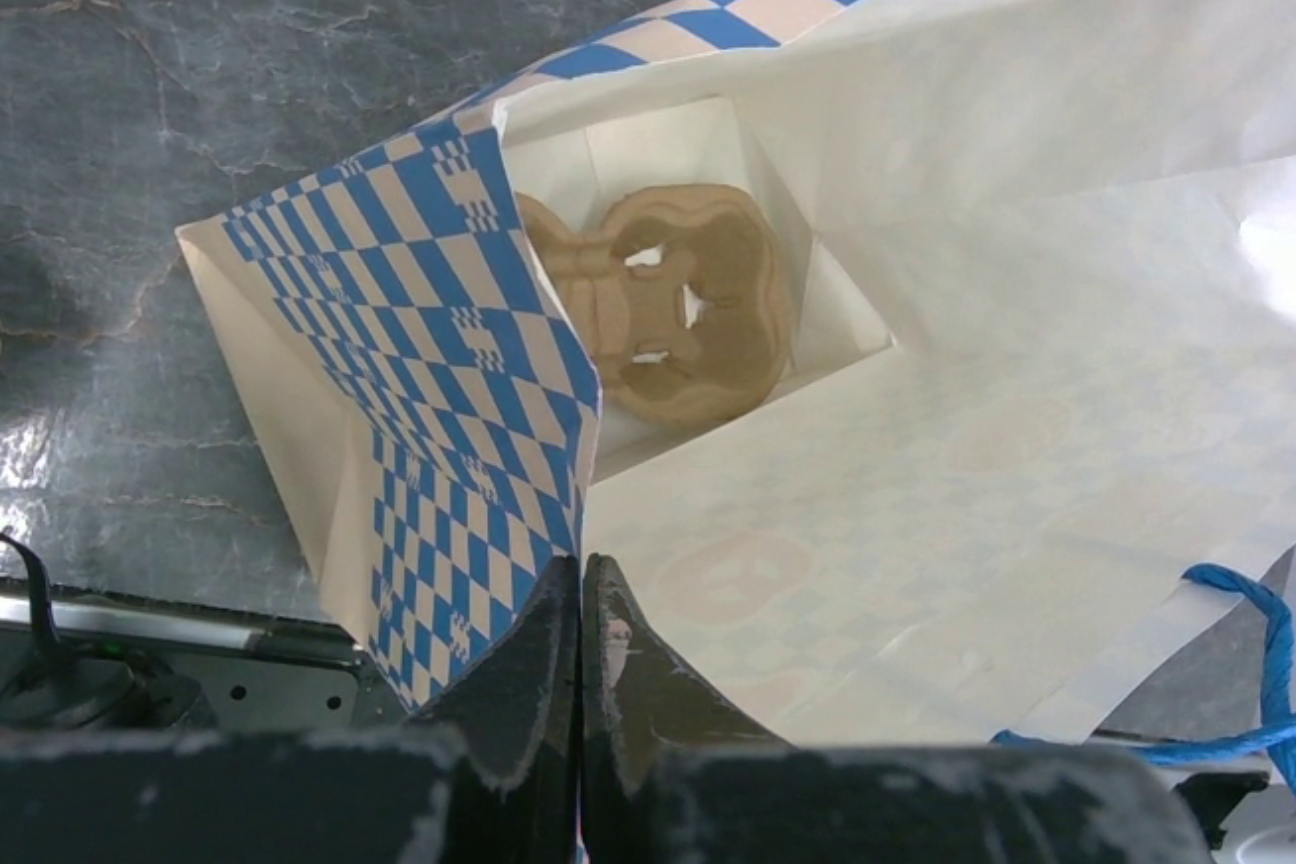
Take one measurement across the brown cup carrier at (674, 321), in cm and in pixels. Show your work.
True span ≈ 10.6 cm
Edge pixels: (638, 192), (703, 423)
Apparent span = √((703 - 638)² + (423 - 192)²) = 240 px
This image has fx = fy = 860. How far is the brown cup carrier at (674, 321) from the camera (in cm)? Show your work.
Depth = focal length · true span / apparent span = 860 · 10.6 / 240 = 38.0 cm
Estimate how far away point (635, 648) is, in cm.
10.1
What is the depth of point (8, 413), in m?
0.32
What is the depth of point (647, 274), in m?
0.37
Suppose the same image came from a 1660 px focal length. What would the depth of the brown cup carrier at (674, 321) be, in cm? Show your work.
Depth = focal length · true span / apparent span = 1660 · 10.6 / 240 = 73.3 cm
